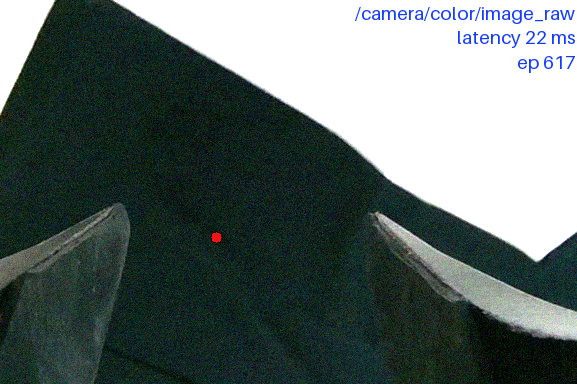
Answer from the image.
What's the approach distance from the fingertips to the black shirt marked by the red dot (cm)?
Roughly 8 cm
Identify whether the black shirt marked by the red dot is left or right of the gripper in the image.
Left
